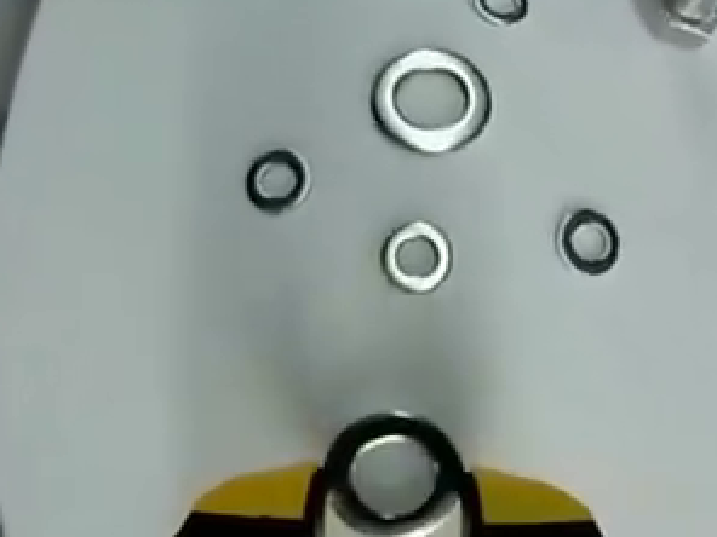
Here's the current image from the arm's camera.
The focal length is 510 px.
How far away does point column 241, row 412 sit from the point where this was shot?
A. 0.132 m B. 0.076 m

A. 0.132 m

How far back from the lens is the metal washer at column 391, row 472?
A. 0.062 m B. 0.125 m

B. 0.125 m

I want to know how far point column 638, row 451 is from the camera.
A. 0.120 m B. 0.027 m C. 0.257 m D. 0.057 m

A. 0.120 m

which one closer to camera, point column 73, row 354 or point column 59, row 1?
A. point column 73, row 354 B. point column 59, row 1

A. point column 73, row 354

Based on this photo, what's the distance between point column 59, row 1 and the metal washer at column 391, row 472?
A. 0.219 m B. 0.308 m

A. 0.219 m

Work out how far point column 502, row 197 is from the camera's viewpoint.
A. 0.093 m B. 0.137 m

B. 0.137 m

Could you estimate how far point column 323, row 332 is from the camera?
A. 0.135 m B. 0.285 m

A. 0.135 m

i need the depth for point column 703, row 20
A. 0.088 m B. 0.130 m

B. 0.130 m

